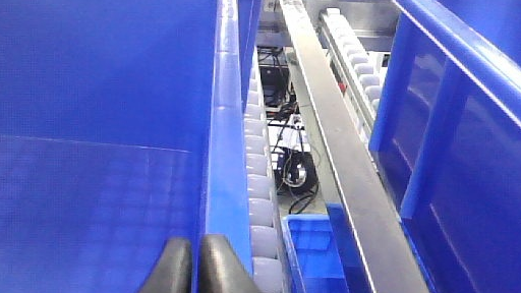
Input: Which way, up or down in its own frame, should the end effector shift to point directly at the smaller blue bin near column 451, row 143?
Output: Down.
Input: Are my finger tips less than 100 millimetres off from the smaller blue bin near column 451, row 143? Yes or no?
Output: No.
